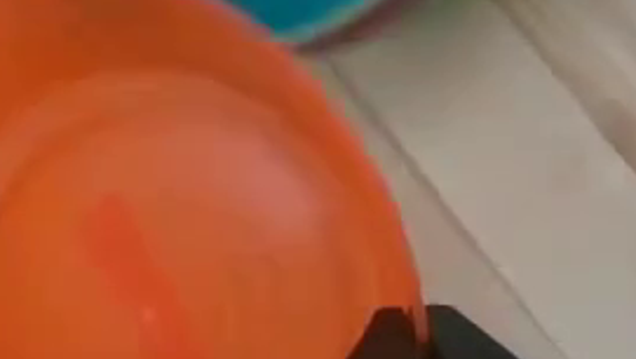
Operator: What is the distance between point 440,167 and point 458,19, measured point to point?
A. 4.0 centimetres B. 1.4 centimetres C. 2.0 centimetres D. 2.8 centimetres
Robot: A. 4.0 centimetres
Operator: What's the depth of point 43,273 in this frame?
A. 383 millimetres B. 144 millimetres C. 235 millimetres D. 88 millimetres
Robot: B. 144 millimetres
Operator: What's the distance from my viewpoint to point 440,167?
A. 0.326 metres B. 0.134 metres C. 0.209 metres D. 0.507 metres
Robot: C. 0.209 metres
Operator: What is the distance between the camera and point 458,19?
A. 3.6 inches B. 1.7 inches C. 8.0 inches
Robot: C. 8.0 inches
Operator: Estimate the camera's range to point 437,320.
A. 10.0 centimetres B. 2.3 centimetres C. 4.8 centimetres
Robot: A. 10.0 centimetres
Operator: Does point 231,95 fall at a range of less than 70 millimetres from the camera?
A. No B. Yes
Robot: A. No
